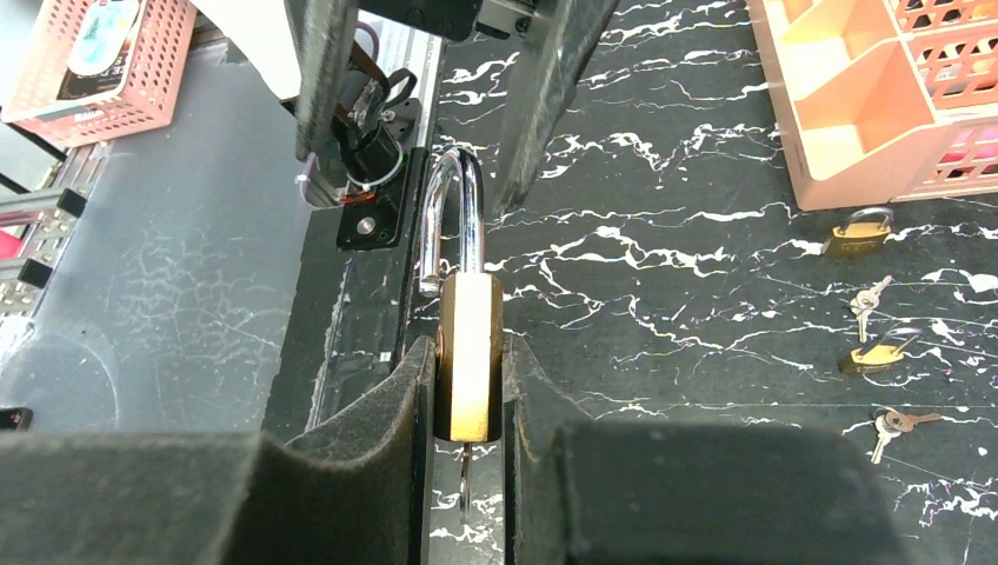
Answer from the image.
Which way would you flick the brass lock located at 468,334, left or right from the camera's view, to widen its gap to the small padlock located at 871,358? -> left
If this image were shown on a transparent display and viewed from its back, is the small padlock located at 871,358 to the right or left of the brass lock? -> left
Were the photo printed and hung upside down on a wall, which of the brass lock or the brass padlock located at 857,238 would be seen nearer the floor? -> the brass padlock
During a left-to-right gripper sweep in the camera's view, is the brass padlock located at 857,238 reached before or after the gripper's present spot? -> after
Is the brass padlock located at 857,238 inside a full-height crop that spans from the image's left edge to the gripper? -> no
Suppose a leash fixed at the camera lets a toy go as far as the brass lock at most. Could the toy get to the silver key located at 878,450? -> yes
